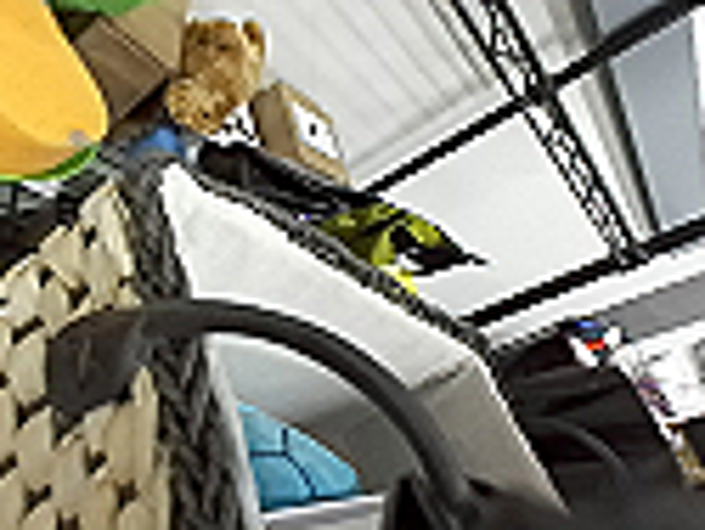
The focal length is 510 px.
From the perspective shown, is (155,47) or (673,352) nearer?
(155,47)

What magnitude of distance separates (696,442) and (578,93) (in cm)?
165.8

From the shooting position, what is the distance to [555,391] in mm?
1439

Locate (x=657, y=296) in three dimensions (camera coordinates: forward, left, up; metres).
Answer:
(1.818, -1.078, -0.111)

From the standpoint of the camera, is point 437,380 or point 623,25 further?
point 623,25

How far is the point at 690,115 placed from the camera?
975 mm

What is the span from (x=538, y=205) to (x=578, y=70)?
0.46 meters

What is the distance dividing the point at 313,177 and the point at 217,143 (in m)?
0.13

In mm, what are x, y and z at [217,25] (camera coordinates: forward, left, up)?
(562, 150, 265)

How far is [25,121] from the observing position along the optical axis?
1.170ft

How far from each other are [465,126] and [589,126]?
296mm

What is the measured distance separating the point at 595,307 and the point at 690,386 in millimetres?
1399

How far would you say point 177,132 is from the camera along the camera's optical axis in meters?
0.60

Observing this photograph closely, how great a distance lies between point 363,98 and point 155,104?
15.86 inches

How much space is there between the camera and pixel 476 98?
91.7 centimetres

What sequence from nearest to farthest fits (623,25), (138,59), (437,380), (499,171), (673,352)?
(437,380) → (138,59) → (623,25) → (499,171) → (673,352)

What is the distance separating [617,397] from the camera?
136.1 cm

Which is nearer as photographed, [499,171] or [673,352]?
[499,171]

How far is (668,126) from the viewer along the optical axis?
0.99 m

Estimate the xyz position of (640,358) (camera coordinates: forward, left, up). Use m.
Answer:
(2.252, -1.267, -0.412)

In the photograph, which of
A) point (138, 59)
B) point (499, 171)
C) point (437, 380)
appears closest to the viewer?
point (437, 380)

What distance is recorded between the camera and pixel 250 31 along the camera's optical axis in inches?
24.67

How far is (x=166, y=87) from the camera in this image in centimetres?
54.5
